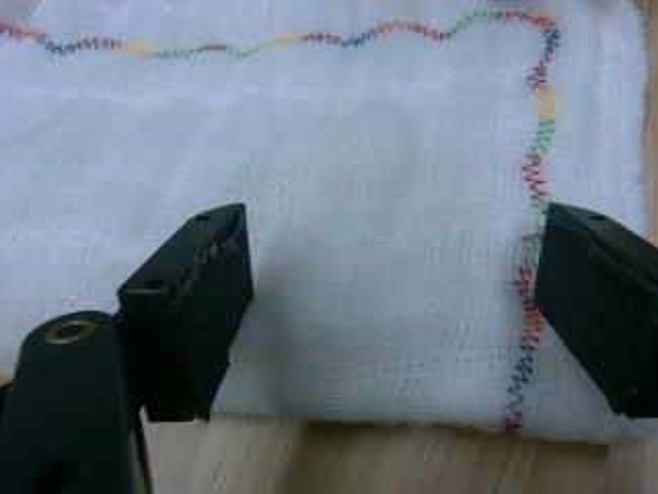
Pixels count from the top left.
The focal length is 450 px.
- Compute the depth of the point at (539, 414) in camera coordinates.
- 0.092 m.
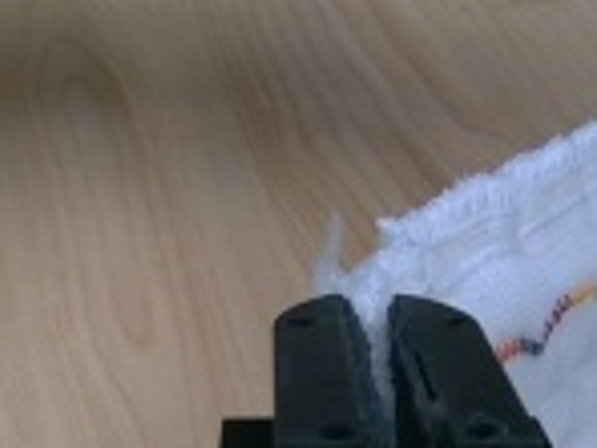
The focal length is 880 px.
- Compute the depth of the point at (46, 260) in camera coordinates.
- 0.229 m.
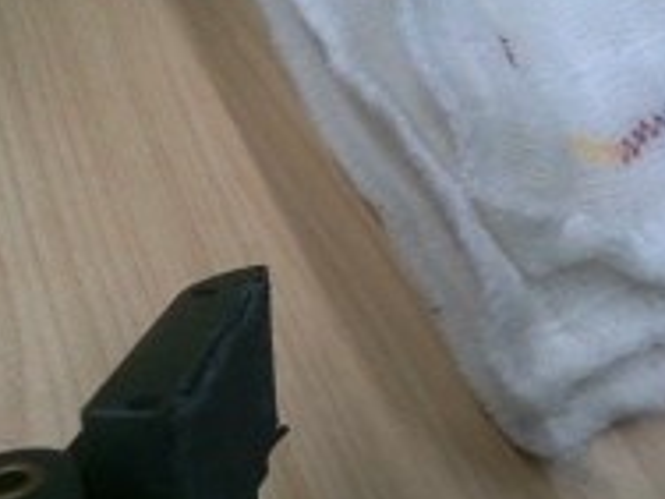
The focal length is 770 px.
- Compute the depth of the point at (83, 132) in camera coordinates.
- 0.154 m.
